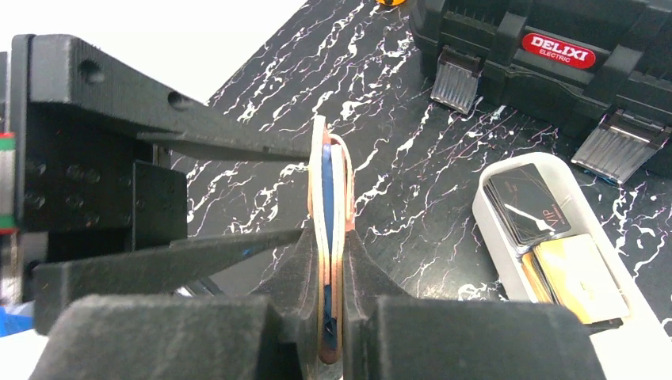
### Is the surface at 641,22 further back in the scene than the surface at 82,187?
yes

### Looking at this photo, what's the depth of the surface at 208,118? [cm] Roughly is fine.
14cm

### distance camera the surface at 444,163
[cm] Roughly is fine.
51cm

### What depth would a depth sensor at the camera report for the surface at 9,200? [cm] Roughly is fine.
10cm

